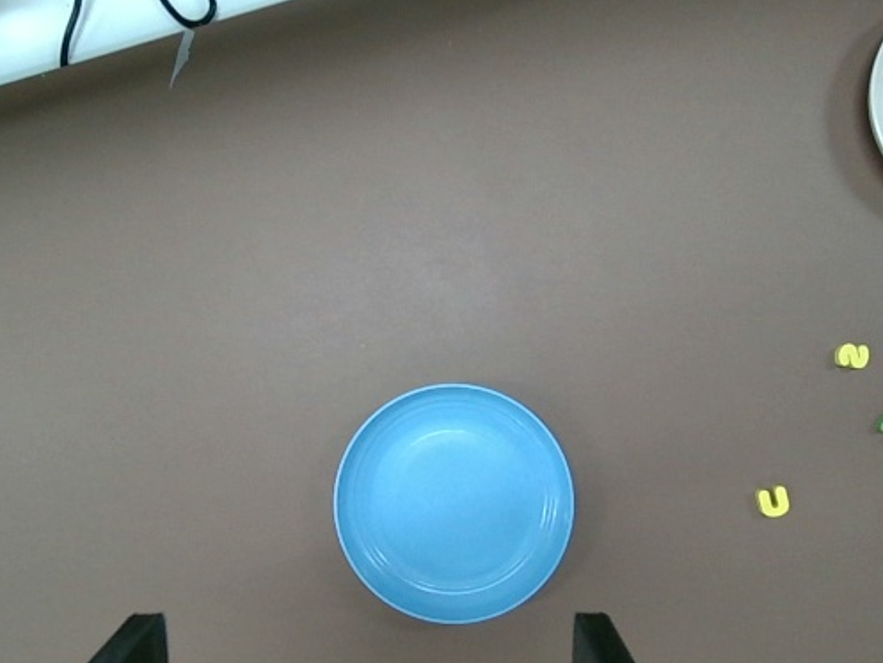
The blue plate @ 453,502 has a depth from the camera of 58.0 cm.
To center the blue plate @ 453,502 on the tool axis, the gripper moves 4.1 cm right and 8.6 cm down.
